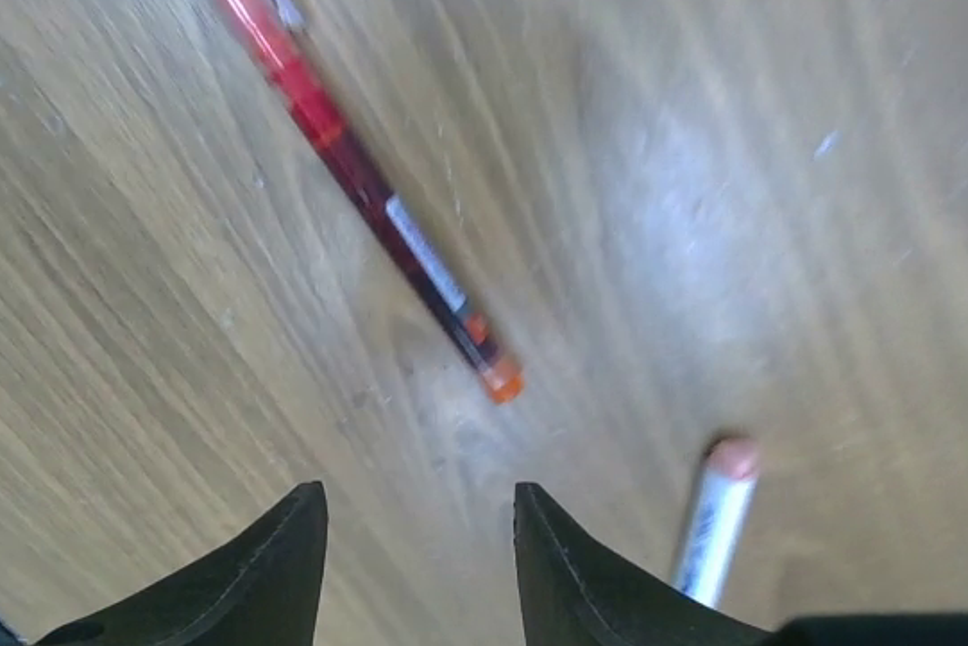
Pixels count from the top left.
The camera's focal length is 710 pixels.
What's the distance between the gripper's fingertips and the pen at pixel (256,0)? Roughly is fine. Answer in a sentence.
Distance from the claw tips to the pen at pixel (256,0) is estimated at 11 centimetres.

